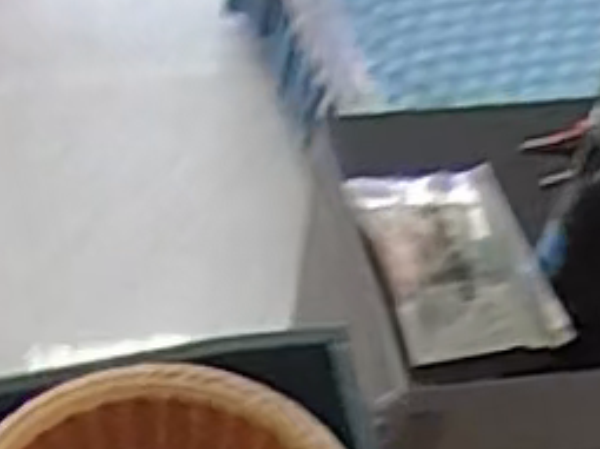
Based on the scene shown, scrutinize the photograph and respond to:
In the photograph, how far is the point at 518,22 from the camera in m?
2.04

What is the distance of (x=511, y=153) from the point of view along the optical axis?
4.167 ft

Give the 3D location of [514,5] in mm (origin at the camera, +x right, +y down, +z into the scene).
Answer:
(319, -326, 2069)

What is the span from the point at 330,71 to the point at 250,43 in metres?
0.34

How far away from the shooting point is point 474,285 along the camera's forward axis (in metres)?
1.10

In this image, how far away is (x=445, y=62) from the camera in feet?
6.42

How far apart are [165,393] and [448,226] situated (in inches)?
14.30

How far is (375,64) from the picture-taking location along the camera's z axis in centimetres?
198.5

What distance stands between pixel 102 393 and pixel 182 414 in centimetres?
5.2

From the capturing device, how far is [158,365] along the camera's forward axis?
0.83m

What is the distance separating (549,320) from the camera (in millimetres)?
1098

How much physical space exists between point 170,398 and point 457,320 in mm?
324

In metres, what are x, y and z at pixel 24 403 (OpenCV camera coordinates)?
(-0.161, 0.105, 0.795)

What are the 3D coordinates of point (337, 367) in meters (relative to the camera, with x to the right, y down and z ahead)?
(0.024, 0.091, 0.864)

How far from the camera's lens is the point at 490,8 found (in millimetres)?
2031

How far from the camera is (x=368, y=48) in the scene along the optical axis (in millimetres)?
1994

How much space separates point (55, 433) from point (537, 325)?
17.18 inches
